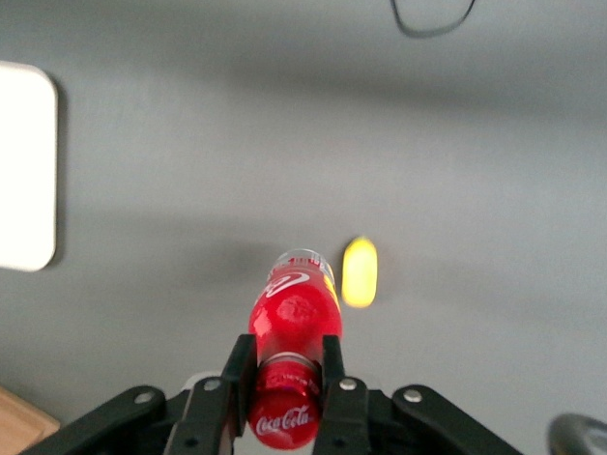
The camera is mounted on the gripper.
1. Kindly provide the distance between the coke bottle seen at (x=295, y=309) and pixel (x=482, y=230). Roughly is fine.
Roughly 39 centimeters in a straight line.
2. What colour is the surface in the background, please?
The surface is grey.
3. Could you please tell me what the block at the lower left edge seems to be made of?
It seems to be made of wood.
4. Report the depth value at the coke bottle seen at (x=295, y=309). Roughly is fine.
18 centimeters or so.
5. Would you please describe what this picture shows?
A black gripper is around a red Coca-Cola bottle above a grey surface, with a small yellow object near the bottle, a white rounded item at the left edge and a light brown piece in the lower left corner.
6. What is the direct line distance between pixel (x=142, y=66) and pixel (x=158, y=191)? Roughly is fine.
I'd say 16 centimeters.
